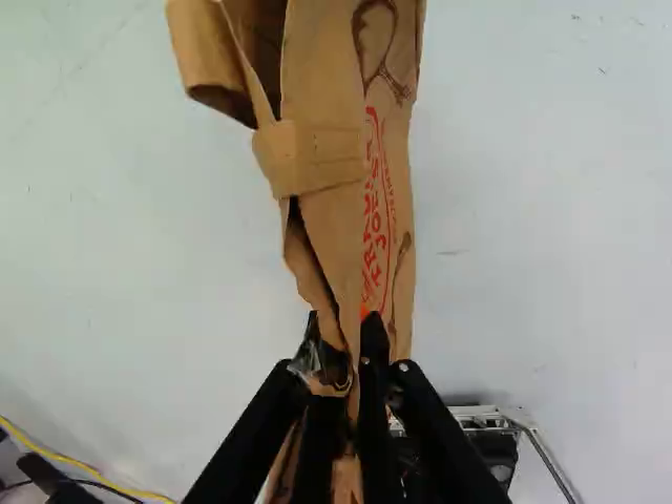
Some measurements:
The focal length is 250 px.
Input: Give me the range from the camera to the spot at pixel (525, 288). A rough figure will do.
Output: 0.52 m
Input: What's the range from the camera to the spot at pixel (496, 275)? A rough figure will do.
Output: 0.52 m
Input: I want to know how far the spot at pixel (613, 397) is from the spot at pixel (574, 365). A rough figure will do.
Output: 0.17 m
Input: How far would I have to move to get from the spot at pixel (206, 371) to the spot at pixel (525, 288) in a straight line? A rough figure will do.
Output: 0.77 m
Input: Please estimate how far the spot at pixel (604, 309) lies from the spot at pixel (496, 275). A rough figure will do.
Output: 0.27 m
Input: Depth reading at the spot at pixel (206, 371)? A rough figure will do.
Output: 0.63 m
